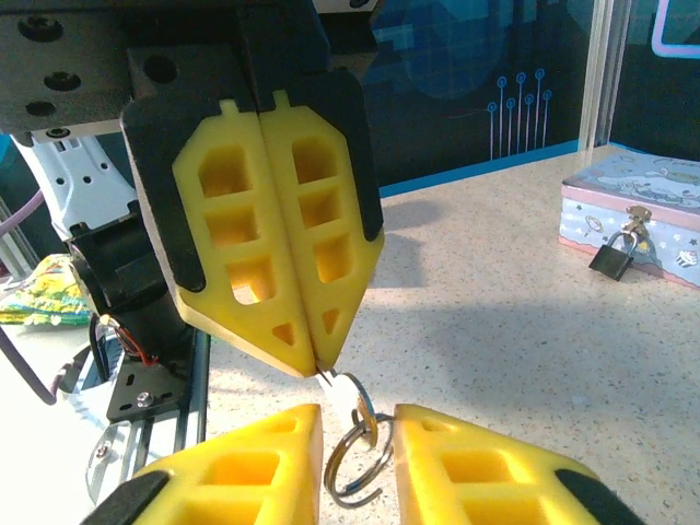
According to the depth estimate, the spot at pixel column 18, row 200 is 62.9 cm from the camera.
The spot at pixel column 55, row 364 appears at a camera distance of 45.8 cm.
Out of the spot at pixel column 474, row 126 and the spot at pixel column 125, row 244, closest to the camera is the spot at pixel column 125, row 244.
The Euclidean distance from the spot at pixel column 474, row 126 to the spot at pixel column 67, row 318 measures 69.3 cm.
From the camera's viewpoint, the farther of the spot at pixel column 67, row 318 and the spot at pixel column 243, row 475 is the spot at pixel column 67, row 318.
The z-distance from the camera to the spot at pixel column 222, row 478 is 7.1 cm.
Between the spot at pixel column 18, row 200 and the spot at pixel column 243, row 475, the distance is 74.4 cm.
